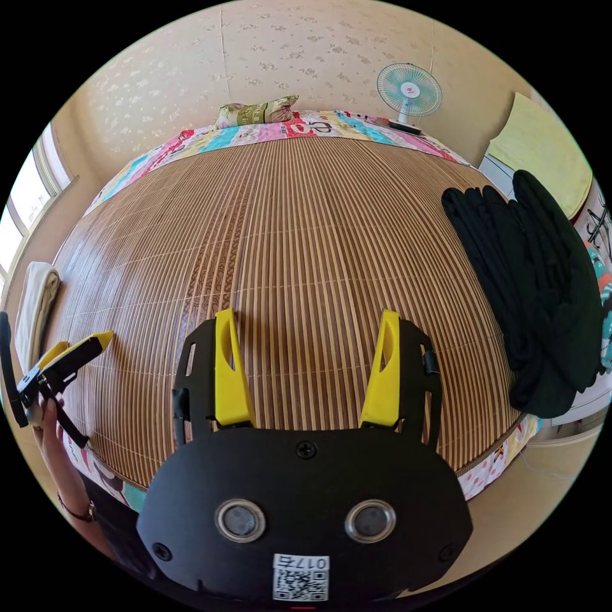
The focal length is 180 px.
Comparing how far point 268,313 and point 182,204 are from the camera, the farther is point 182,204.
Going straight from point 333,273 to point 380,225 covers 124 millimeters.
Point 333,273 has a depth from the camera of 201 millimeters.
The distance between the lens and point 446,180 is 349 millimeters.
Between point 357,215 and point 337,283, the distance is 135 millimeters.
